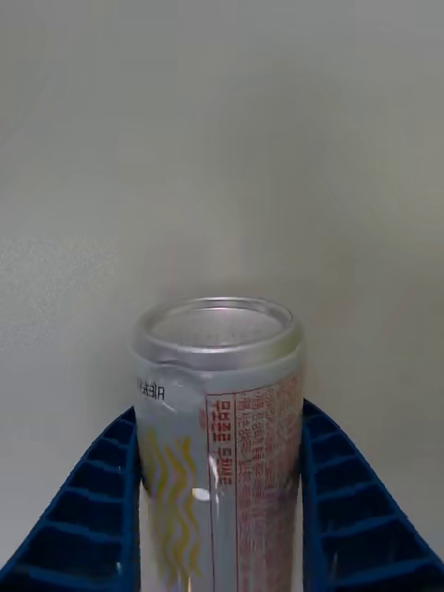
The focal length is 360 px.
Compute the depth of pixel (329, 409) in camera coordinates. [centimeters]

16.4 cm.

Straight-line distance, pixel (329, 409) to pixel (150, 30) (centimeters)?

16.2 cm.

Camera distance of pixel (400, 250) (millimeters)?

152 mm.

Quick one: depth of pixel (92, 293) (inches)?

5.1 in.

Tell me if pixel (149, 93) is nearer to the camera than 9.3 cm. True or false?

False.

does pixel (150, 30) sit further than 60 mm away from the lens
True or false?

True.

